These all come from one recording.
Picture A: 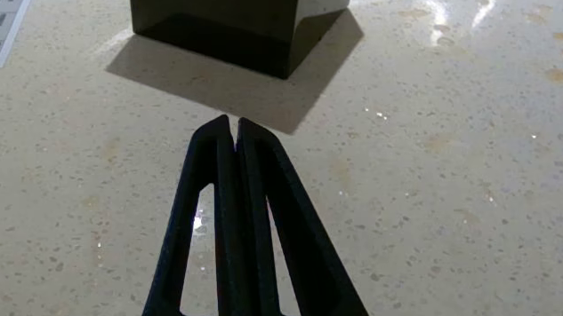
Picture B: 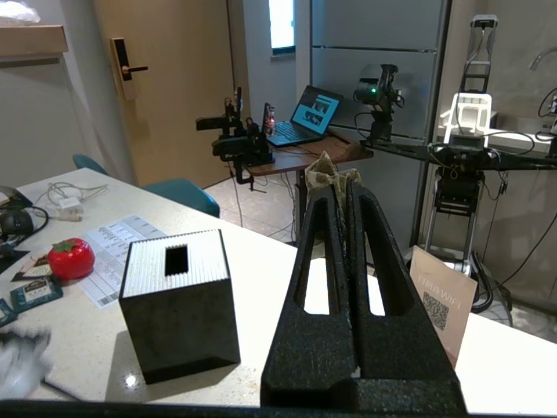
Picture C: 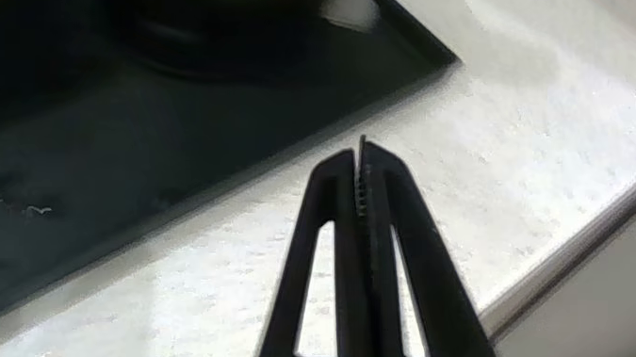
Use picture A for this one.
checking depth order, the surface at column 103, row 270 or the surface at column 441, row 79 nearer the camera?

The surface at column 103, row 270

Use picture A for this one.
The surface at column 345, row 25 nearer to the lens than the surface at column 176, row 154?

Nope

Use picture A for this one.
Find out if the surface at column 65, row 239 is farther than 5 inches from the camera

Yep

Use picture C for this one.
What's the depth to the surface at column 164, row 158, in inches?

11.2 inches

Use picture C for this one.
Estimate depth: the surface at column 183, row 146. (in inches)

11.4 inches

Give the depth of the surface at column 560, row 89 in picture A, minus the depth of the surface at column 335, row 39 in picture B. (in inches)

-50.8 inches

